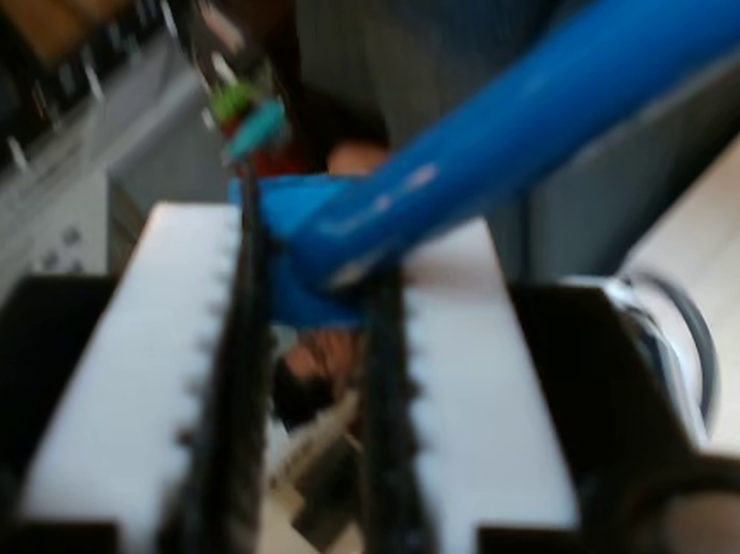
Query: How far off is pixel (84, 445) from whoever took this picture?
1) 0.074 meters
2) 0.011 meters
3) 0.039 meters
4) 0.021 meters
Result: 1) 0.074 meters
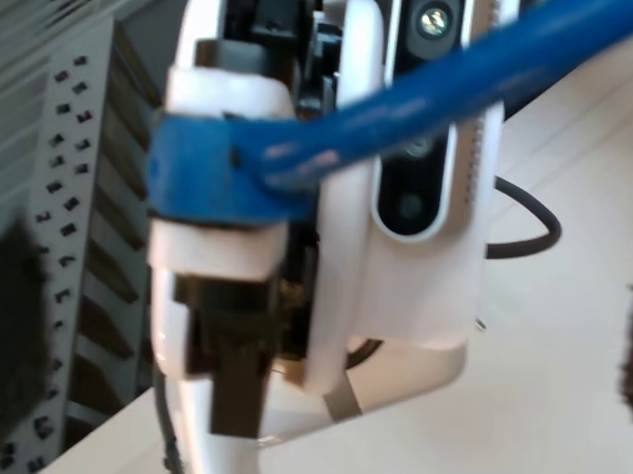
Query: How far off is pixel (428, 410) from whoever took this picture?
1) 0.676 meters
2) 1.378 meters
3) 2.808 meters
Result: 2) 1.378 meters
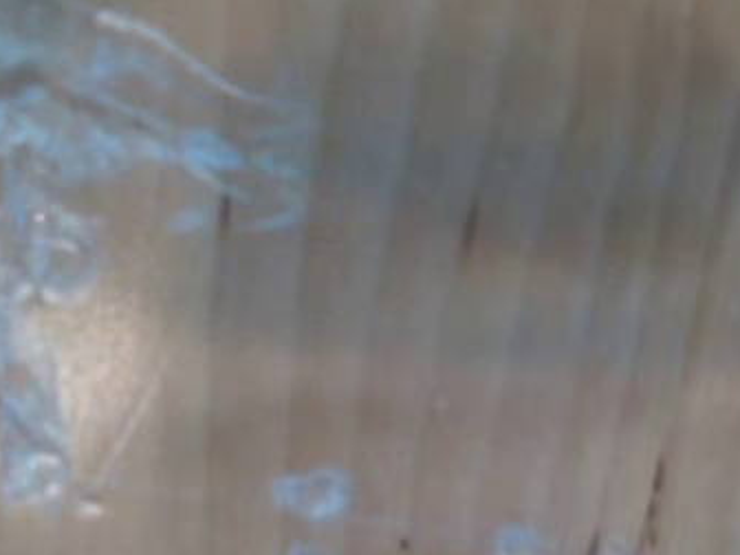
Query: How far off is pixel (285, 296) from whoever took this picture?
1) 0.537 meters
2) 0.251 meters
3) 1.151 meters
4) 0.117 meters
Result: 4) 0.117 meters
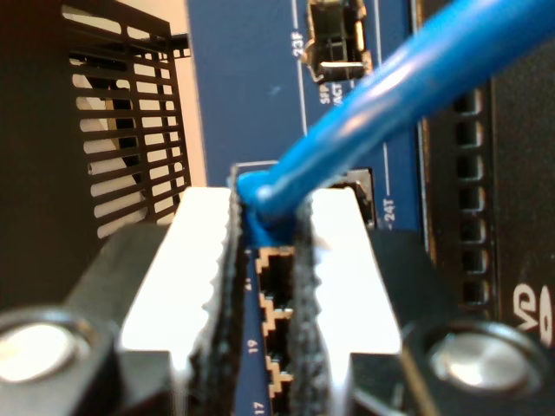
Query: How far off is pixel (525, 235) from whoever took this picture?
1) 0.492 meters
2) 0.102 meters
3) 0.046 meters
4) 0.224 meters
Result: 2) 0.102 meters
